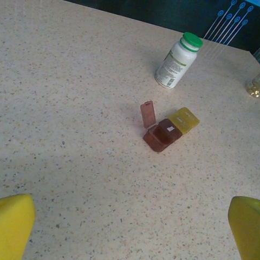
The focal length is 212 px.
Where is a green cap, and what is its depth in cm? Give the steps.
Pixel: (192, 40)
Edge pixels: (183, 34), (202, 44)
Size in the image = sqrt((202 - 183)**2 + (44 - 34)**2) = 21 px
True size ~ 4.0 cm
Distance = focal length * true size / size in the image = 212 * 4.0 / 21 = 40.4 cm
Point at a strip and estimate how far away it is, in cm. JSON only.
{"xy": [170, 129], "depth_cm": 34.4}
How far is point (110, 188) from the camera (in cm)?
27.2
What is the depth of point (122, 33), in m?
0.517
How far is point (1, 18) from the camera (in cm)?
38.5
